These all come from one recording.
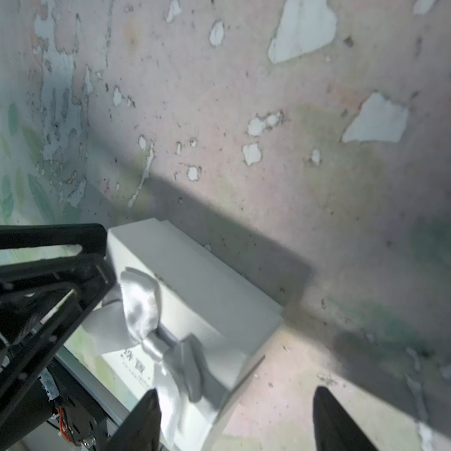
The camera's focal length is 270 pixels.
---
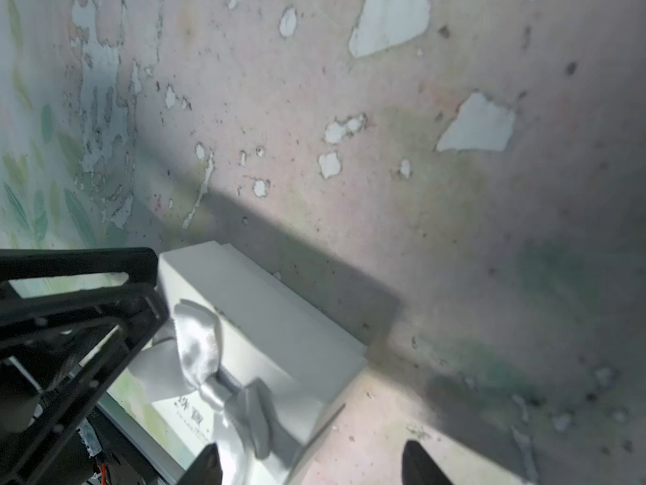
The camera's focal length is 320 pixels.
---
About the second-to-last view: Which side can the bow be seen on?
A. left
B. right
A
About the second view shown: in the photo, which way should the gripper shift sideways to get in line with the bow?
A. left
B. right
A
